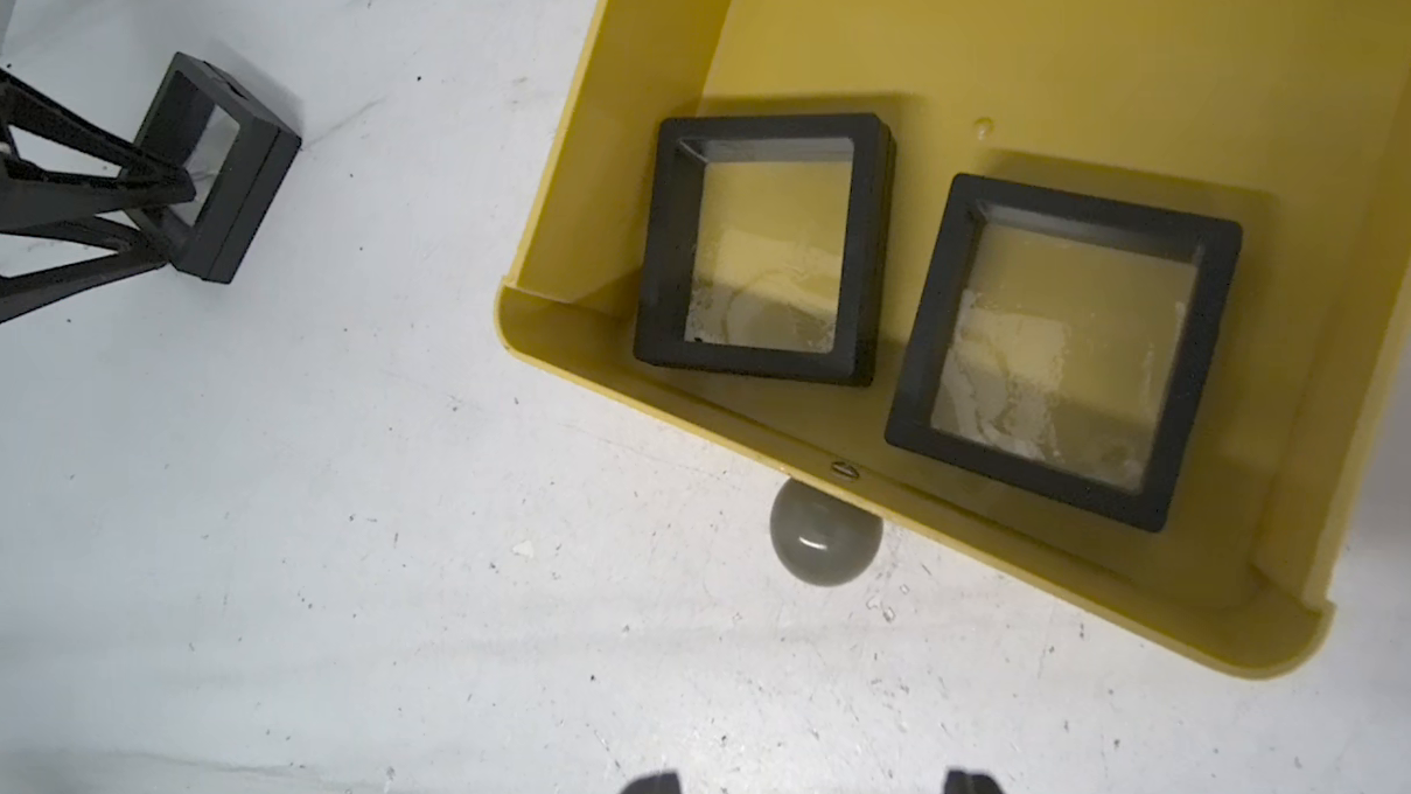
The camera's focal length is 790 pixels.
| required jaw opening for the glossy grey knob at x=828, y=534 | 1 in |
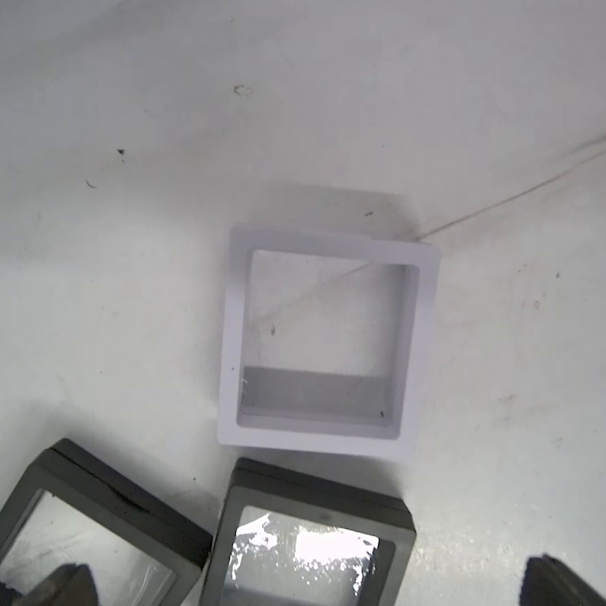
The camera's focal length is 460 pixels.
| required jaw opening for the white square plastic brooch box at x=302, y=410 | 3 in |
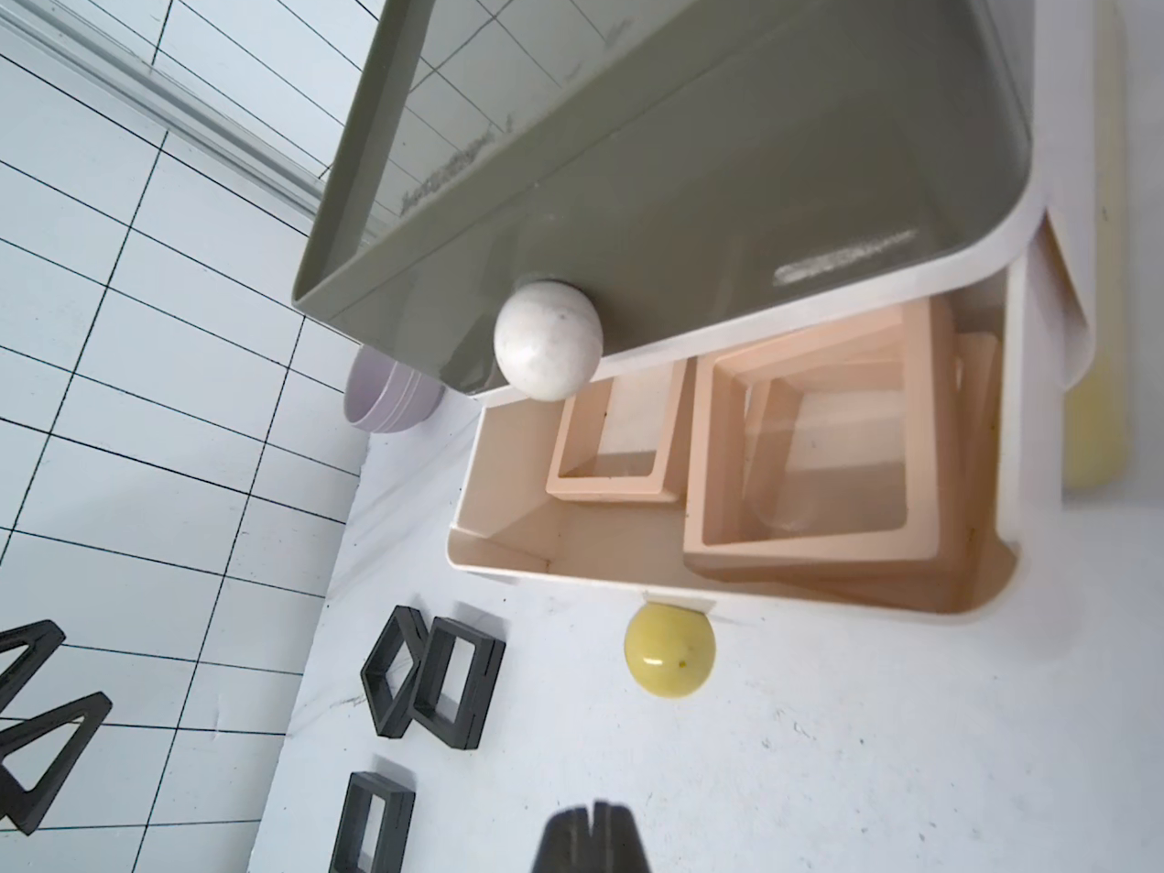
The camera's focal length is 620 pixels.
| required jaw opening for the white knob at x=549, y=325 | 1 in |
